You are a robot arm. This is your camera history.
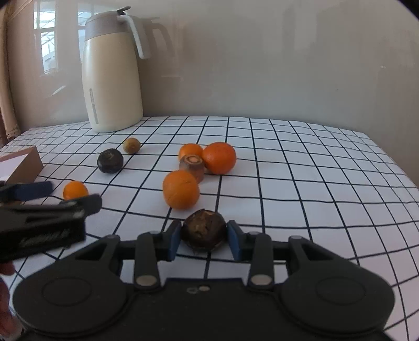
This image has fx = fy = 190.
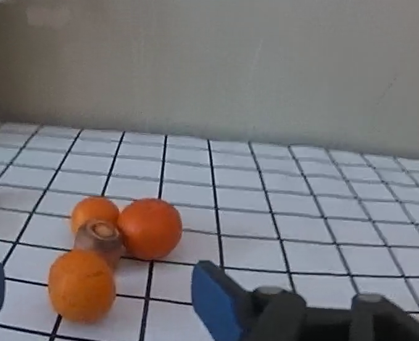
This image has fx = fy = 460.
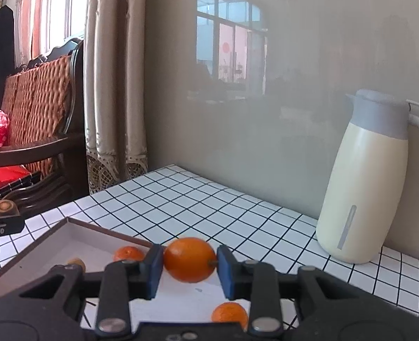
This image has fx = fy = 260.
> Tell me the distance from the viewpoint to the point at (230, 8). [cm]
52.1 centimetres.
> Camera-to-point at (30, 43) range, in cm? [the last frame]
143.7 centimetres.
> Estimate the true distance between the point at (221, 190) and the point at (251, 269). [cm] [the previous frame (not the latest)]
~11.4 centimetres
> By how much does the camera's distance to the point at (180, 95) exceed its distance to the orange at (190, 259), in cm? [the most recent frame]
Estimated 55.0 centimetres.
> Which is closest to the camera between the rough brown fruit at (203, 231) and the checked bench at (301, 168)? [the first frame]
Closer: the rough brown fruit
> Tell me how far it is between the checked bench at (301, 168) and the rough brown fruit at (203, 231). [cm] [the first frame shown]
About 19.9 centimetres apart.
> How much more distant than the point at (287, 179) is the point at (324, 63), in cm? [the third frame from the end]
It's 9.6 centimetres farther away.
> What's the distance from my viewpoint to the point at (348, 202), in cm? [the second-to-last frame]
The camera is 42.4 centimetres from the point at (348, 202).
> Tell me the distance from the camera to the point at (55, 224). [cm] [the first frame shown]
9.3 centimetres from the camera.
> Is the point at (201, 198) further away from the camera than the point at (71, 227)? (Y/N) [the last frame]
Y
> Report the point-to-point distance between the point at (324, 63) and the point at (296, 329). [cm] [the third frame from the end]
Just about 49.8 centimetres.
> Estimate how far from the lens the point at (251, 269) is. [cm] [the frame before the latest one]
I'd say 31.1 centimetres.
